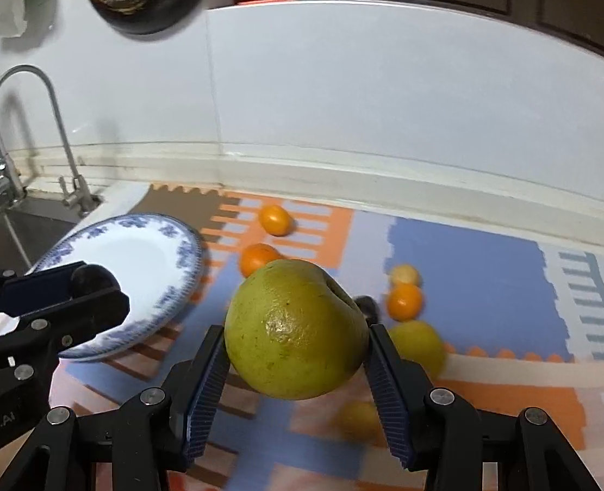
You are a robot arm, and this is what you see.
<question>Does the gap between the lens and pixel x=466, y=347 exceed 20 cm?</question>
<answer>yes</answer>
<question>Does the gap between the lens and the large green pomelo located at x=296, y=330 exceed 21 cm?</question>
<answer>no</answer>
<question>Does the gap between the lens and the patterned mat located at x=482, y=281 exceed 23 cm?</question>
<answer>yes</answer>
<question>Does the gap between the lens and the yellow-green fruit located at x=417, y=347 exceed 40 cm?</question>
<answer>no</answer>
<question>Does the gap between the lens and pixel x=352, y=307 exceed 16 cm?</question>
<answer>no</answer>
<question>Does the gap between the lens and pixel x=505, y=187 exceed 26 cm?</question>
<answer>yes</answer>
